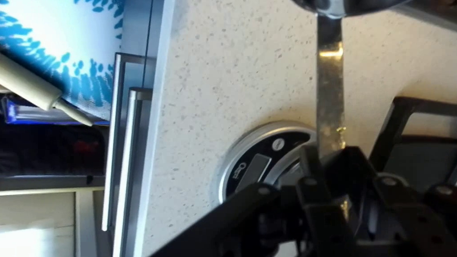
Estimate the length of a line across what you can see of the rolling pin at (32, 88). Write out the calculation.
True size ≈ 6.2 cm
Opposite edges: (26, 99), (40, 77)
Size in the image = sqrt((40 - 26)^2 + (99 - 77)^2) = 26 px
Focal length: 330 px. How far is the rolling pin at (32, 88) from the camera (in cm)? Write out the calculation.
Depth = focal length * true size / size in the image = 330 * 6.2 / 26 = 78.7 cm
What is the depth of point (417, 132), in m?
0.513
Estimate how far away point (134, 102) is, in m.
0.376
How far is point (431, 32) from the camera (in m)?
0.443
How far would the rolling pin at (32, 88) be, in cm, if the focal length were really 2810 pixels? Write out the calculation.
Depth = focal length * true size / size in the image = 2810 * 6.2 / 26 = 670.1 cm
